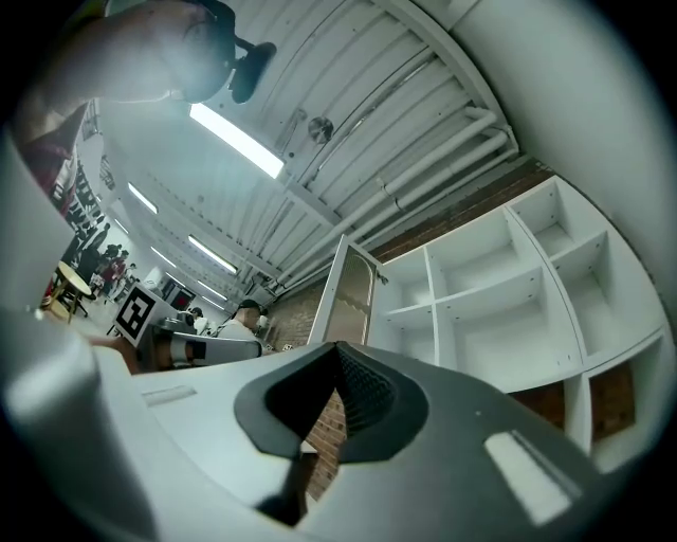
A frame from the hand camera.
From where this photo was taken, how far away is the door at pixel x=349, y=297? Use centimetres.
67.2

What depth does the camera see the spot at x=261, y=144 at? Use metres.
1.067

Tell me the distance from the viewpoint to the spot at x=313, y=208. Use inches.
65.7

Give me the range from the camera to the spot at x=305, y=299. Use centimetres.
241.2

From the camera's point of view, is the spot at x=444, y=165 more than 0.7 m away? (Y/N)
Y

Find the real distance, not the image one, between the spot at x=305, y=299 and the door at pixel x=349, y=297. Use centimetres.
186.7

